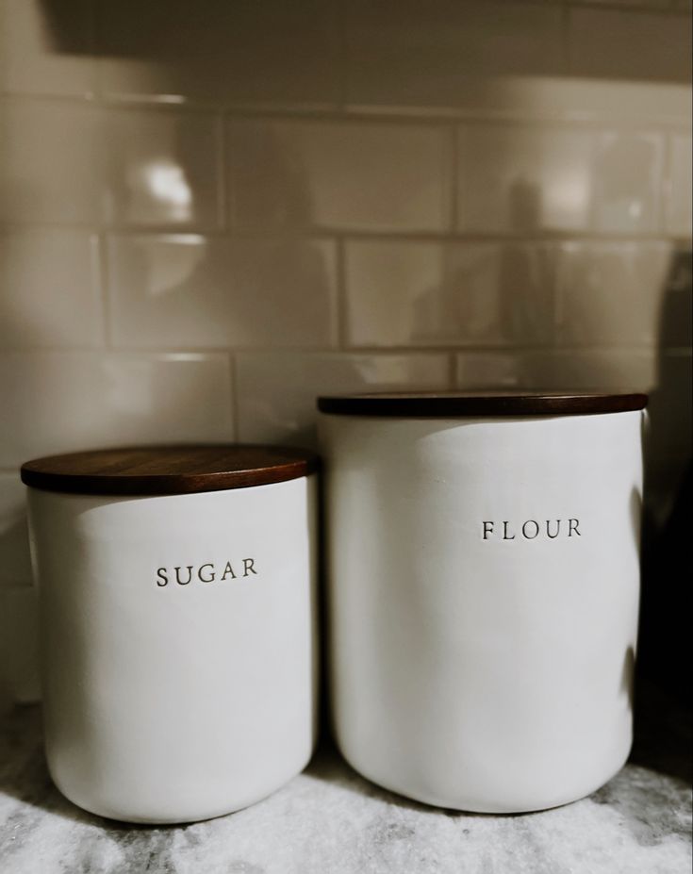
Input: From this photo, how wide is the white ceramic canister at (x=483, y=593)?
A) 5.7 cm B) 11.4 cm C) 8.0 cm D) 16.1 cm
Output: D)
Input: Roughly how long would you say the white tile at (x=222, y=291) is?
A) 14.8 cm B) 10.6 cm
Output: A)
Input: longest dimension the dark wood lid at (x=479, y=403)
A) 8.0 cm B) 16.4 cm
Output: B)
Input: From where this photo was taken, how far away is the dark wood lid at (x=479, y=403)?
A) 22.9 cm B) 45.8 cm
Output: B)
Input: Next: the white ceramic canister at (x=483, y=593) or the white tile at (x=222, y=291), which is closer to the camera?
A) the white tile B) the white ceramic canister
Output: B)
